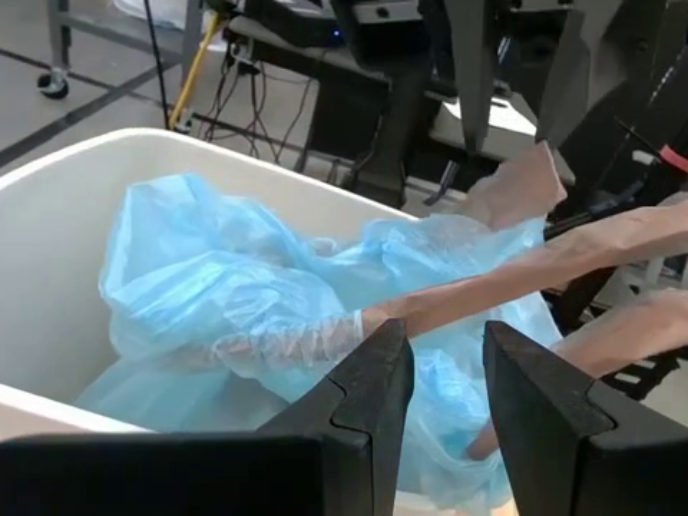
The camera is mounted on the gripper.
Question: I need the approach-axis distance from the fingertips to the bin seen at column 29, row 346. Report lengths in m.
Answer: about 0.09 metres

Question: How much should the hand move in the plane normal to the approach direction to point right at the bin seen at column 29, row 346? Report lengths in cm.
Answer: left 19 centimetres and down 6 centimetres

